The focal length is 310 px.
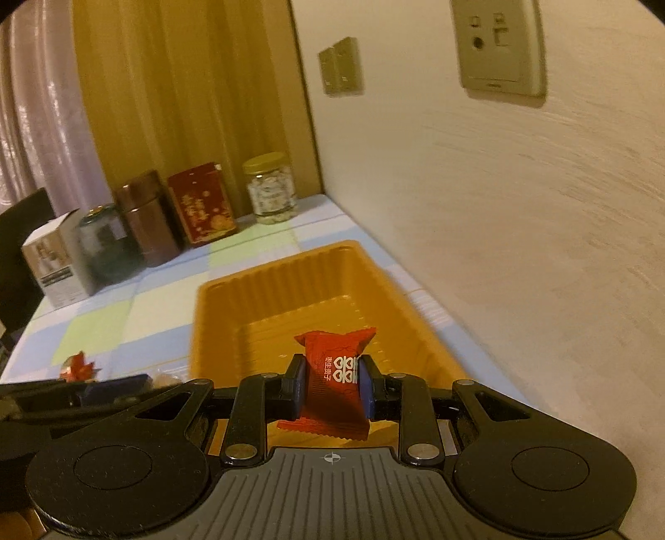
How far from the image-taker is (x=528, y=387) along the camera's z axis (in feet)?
0.780

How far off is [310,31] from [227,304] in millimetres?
532

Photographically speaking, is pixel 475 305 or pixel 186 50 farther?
pixel 186 50

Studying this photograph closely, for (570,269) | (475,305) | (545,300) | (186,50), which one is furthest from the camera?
(186,50)

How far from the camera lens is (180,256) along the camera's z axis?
0.616m

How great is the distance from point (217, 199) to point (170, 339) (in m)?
0.316

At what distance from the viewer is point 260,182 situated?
59.7 cm

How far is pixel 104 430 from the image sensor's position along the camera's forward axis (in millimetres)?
53

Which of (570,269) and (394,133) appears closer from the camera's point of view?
(570,269)

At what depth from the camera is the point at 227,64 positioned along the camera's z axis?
51.6 centimetres

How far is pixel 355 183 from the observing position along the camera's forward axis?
0.534 m

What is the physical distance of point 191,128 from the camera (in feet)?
1.866

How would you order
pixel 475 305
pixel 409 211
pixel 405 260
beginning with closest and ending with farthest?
pixel 475 305, pixel 409 211, pixel 405 260

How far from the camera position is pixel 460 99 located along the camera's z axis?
0.696ft

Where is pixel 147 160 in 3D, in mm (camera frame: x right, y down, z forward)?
(-409, -285, 569)

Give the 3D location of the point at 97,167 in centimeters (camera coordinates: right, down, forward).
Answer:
(-116.3, -60.4, 114.4)

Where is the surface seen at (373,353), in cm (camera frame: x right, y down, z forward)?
(4.5, 6.9, 32.3)

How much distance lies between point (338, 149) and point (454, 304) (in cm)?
38.0

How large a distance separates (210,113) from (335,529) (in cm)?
72.3

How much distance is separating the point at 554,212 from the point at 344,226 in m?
0.442

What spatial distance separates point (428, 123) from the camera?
10.62 inches

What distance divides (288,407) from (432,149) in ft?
0.937
